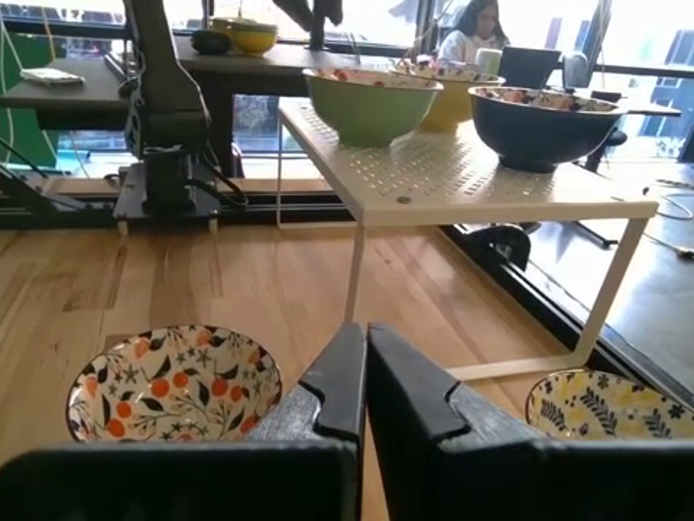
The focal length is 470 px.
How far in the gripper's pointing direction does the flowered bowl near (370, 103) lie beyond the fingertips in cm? around 28.5 centimetres
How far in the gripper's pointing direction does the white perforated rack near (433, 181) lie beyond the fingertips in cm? around 24.2 centimetres
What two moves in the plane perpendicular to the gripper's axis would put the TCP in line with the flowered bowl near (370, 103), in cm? 2.4 centimetres right / 4.2 centimetres up
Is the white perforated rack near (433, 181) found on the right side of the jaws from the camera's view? yes
